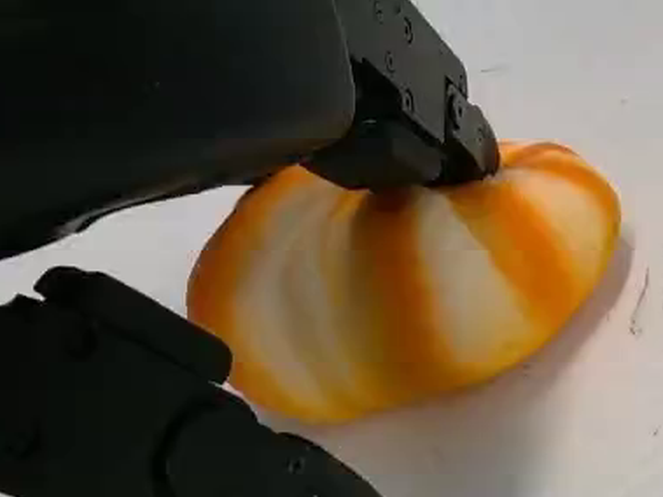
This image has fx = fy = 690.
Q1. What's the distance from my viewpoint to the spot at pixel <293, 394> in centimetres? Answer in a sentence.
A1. From the viewpoint of this photo, the spot at pixel <293, 394> is 15.7cm away.

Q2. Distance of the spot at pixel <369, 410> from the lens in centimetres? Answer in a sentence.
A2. The z-distance from the camera to the spot at pixel <369, 410> is 16.0cm.

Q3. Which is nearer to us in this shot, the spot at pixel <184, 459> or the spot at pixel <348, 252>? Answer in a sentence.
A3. Weighing the spot at pixel <184, 459> against the spot at pixel <348, 252> for camera distance, the nearer is the spot at pixel <184, 459>.

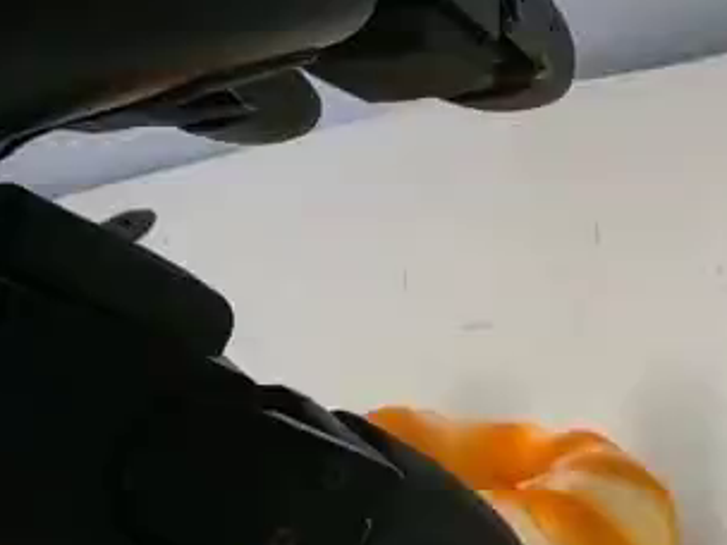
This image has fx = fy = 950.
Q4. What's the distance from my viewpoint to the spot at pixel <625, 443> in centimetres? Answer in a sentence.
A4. From the viewpoint of this photo, the spot at pixel <625, 443> is 26.9cm away.

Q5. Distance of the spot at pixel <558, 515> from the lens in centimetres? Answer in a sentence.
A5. The z-distance from the camera to the spot at pixel <558, 515> is 20.7cm.

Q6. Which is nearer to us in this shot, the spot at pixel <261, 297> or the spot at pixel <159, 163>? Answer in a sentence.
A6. Weighing the spot at pixel <261, 297> against the spot at pixel <159, 163> for camera distance, the nearer is the spot at pixel <261, 297>.

